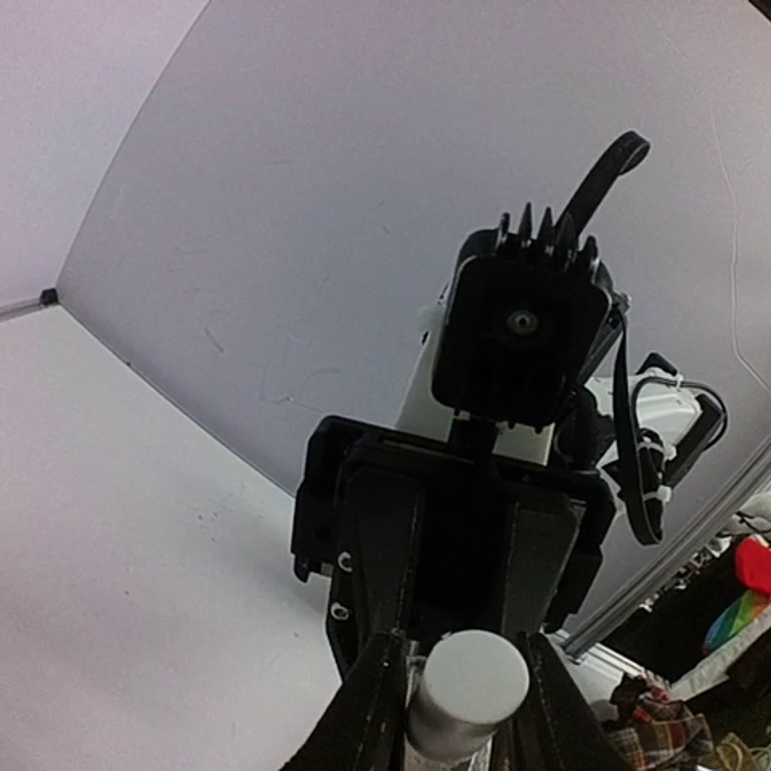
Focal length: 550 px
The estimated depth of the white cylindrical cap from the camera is 73 millimetres.
